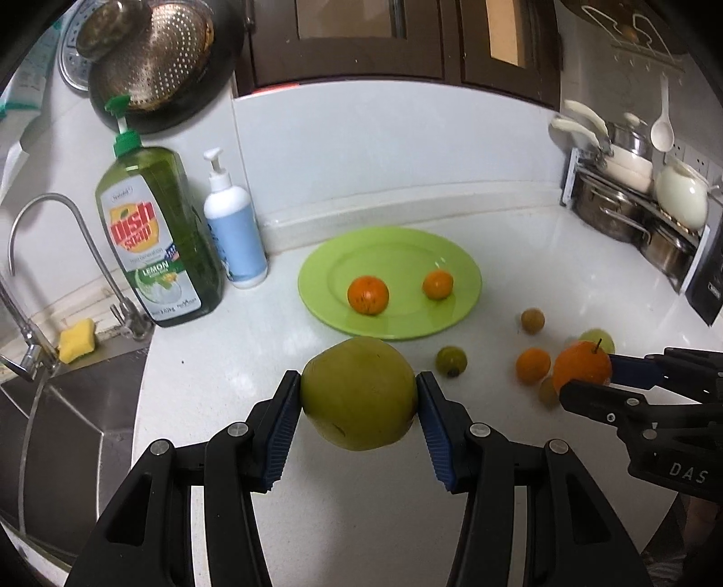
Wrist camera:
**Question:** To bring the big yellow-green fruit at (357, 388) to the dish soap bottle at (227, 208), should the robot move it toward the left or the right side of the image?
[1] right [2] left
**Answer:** 2

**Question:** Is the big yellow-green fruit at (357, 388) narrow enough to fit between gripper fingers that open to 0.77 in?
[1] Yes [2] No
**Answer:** 2

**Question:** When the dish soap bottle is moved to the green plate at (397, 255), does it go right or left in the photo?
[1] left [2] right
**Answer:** 2

